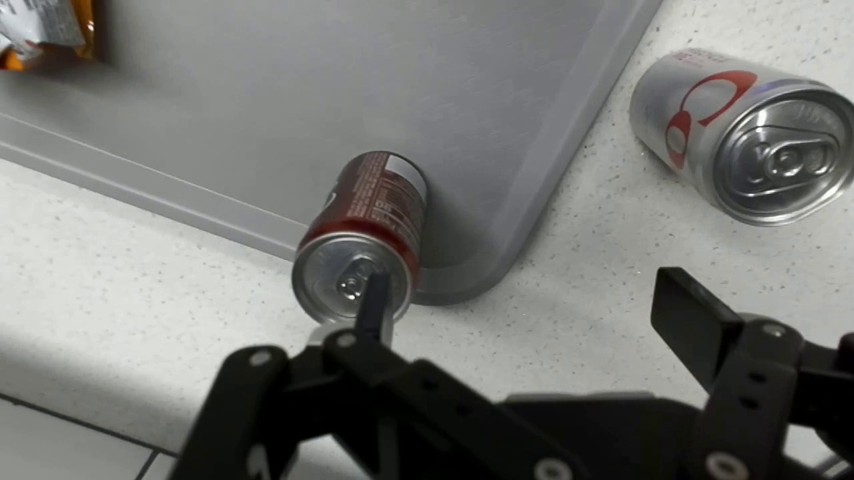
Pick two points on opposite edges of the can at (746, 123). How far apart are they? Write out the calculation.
True size ~ 5.8 cm
Edge pixels: (722, 210), (762, 66)
Size in pixels = sqrt((762 - 722)**2 + (210 - 66)**2) = 149 px
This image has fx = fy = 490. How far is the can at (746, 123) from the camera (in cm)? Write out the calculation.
Distance from the camera = focal length * true size / size in pixels = 490 * 5.8 / 149 = 19.1 cm
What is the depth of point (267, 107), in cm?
28.6
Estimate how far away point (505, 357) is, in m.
0.369
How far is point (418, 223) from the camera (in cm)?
25.0
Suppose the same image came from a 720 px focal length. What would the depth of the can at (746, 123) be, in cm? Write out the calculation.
Distance from the camera = focal length * true size / size in pixels = 720 * 5.8 / 149 = 28.0 cm
